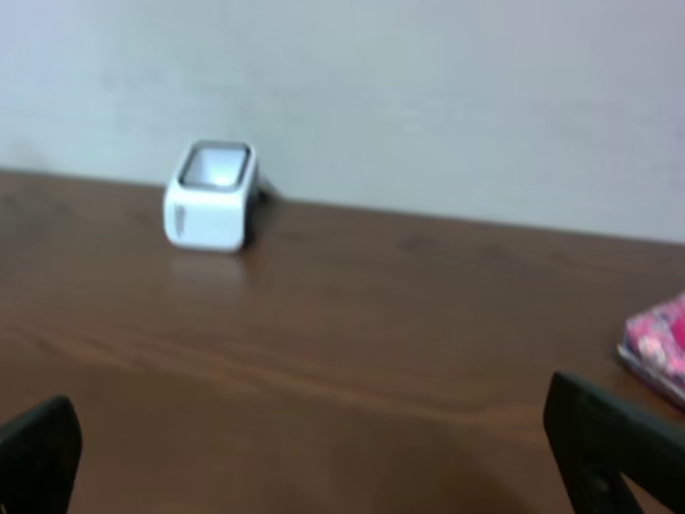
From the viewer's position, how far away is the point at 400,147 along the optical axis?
1.902 ft

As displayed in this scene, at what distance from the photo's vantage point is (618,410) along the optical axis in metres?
0.08

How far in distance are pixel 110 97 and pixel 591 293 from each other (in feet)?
2.03

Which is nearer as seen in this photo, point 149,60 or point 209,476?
point 209,476

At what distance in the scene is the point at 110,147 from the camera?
2.057 ft

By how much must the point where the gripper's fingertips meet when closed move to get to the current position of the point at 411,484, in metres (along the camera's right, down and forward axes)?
(0.049, 0.100, 0.183)

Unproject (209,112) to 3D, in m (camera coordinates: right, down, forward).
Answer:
(-0.174, -0.188, 0.585)

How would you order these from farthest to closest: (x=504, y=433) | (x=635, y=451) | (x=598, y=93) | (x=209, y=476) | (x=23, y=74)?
(x=23, y=74) → (x=598, y=93) → (x=504, y=433) → (x=209, y=476) → (x=635, y=451)

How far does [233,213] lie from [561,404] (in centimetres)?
41.1

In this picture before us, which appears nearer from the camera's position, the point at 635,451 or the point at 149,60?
the point at 635,451

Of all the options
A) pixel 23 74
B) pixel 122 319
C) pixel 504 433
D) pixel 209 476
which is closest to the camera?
pixel 209 476

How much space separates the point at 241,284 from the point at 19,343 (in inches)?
7.59

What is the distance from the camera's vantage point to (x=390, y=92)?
549 millimetres

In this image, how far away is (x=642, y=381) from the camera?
0.38m

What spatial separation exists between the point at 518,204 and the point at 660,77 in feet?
0.61

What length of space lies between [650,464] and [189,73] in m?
0.61

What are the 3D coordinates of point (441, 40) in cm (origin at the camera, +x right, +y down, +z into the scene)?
(10.7, -23.7, 51.7)

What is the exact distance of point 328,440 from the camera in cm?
29.7

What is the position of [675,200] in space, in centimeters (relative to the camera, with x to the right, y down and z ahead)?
(38.4, -6.5, 57.1)

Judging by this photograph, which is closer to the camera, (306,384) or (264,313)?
(306,384)

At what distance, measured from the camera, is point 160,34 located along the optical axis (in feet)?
1.78

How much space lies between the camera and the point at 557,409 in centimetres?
9.5

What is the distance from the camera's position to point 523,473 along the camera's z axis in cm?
29.3

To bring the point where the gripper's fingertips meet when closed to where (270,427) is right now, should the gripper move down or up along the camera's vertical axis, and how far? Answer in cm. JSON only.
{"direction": "down", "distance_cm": 7.8}

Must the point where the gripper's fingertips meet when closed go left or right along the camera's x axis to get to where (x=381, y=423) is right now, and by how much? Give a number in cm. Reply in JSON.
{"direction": "right", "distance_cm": 3.5}

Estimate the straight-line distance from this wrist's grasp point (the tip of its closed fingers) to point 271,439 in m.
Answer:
0.22

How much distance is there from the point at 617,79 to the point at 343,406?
0.46 metres
